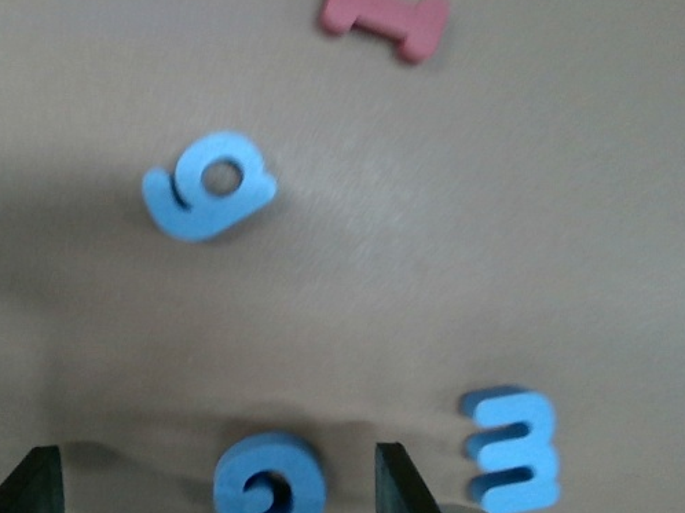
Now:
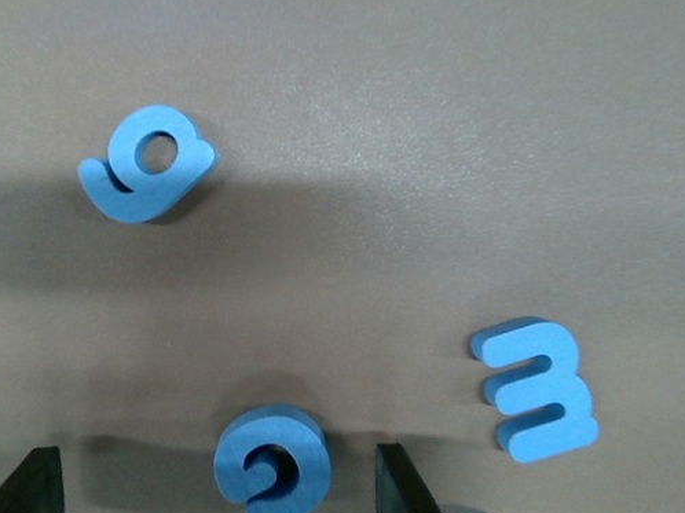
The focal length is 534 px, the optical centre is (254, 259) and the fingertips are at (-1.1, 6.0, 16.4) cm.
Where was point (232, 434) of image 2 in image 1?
[239, 456]
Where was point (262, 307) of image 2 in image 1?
[284, 339]
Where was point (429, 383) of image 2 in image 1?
[420, 432]
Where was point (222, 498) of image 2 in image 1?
out of view
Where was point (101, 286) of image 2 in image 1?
[131, 298]
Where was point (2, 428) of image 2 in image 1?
out of view
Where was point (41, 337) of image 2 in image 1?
[52, 346]
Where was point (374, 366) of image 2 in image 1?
[374, 409]
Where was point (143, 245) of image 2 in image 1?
[185, 262]
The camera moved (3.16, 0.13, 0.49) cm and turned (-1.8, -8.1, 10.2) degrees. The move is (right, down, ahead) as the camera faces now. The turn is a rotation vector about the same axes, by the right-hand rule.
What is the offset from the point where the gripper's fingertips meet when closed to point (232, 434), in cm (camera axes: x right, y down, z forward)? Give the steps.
Same point in image 1: (239, 456)
Lens distortion: small
Corrected for the turn = (239, 456) rotated by (1.8, 8.1, -10.2) degrees = (348, 432)
Disparity in x = 348 − 232 = 116 px
Pixels from centre = 348 − 254 = 94 px
Depth = (focal length × move right − pixels from centre × move ahead) / disparity = (534 × 3.16 − 94 × 0.49) / 116 = (1687.44 − 46.06) / 116 = 1641.38 / 116 = 14.1 cm
Right of the camera = (x − centre x) × depth / focal length = (232 − 254) × 14.1 / 534 = -0.6 cm
Down from the camera = (y − centre y) × depth / focal length = (434 − 259) × 14.1 / 534 = 4.6 cm
Offset = (right, down, depth) − fingertips = (-0.6, 4.6, 14.1) − (-1.1, 6.0, 16.4) = (0.5, -1.4, -2.3) cm
Would the fingertips close on that exact spot? maybe
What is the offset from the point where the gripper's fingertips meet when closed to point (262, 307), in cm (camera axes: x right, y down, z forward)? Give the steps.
Same point in image 1: (284, 339)
Lens distortion: small
Corrected for the turn = (284, 339) rotated by (1.8, 8.1, -10.2) degrees = (373, 310)
Disparity in x = 373 − 262 = 111 px
Pixels from centre = 373 − 254 = 119 px
Depth = (focal length × move right − pixels from centre × move ahead) / disparity = (534 × 3.16 − 119 × 0.49) / 111 = (1687.44 − 58.31) / 111 = 1629.13 / 111 = 14.7 cm
Right of the camera = (x − centre x) × depth / focal length = (262 − 254) × 14.7 / 534 = 0.2 cm
Down from the camera = (y − centre y) × depth / focal length = (307 − 259) × 14.7 / 534 = 1.3 cm
Offset = (right, down, depth) − fingertips = (0.2, 1.3, 14.7) − (-1.1, 6.0, 16.4) = (1.3, -4.7, -1.7) cm
Would the fingertips close on that exact spot? no
